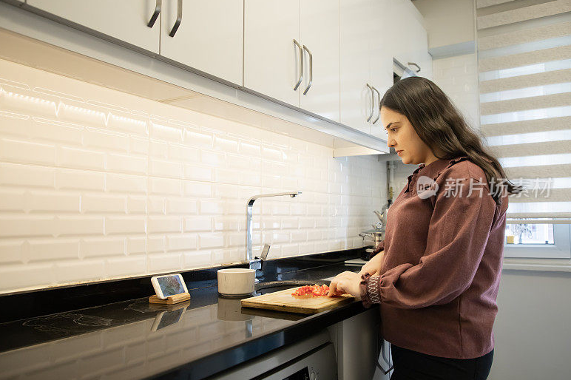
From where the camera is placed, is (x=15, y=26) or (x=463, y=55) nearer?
(x=15, y=26)

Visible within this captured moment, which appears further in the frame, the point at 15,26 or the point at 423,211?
the point at 423,211

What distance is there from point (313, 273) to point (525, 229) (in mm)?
1741

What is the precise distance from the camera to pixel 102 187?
1.43 m

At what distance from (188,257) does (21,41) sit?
0.99m

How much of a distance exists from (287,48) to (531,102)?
81.7 inches

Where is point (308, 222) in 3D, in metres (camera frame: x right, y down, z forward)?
(0.14, 0.19, 2.51)

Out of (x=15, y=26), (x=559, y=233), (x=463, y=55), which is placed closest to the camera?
(x=15, y=26)

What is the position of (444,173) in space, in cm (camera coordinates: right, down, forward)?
(48, -5, 130)

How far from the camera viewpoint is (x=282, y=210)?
2.29 metres

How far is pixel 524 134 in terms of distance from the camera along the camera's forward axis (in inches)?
115

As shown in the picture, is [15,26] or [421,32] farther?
[421,32]

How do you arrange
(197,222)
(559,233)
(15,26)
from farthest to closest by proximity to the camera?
(559,233) > (197,222) > (15,26)

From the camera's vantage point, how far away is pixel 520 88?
9.75 feet

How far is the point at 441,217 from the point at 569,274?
6.85 feet

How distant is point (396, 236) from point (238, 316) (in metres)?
0.56

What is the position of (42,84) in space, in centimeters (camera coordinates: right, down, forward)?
(-72, -31, 128)

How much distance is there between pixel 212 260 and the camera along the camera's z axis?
184 cm

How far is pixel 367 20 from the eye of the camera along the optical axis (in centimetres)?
241

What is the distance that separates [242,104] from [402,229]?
68 centimetres

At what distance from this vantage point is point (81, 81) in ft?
4.54

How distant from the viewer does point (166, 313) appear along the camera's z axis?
4.32ft

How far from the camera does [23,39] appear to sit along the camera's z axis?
3.12ft
